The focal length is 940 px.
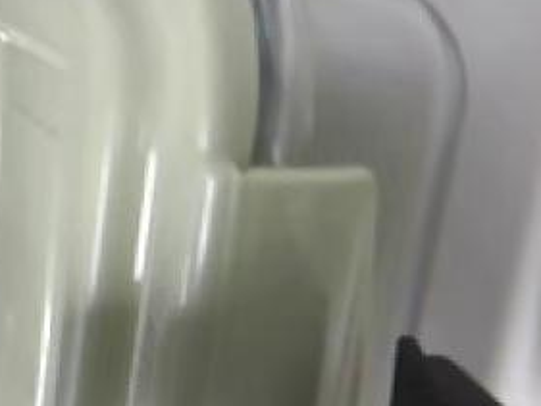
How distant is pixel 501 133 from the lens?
14.9 cm

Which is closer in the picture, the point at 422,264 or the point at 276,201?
the point at 276,201

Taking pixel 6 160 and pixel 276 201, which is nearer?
pixel 276 201

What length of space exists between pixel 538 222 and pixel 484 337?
2.1 centimetres

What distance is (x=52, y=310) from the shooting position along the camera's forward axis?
0.464 ft

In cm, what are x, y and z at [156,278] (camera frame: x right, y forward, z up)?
(-1.5, 12.2, -1.0)

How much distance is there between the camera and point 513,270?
5.81 inches

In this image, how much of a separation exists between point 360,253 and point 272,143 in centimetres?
2.2

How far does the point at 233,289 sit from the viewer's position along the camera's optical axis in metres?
0.121

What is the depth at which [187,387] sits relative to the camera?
0.405ft

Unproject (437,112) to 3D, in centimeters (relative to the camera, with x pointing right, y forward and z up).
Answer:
(2.6, 15.1, 1.4)

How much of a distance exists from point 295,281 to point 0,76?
2.70 inches

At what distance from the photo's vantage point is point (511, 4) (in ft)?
0.482

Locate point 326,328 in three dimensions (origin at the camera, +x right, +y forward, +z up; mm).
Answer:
(8, 130, -17)

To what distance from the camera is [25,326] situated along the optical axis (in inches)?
5.99

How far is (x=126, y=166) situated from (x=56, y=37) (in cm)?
2.8

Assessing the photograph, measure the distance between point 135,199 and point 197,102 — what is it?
0.053 ft

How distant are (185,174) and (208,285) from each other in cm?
1.5

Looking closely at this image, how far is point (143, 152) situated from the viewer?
120 millimetres

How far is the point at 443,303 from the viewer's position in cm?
16.0
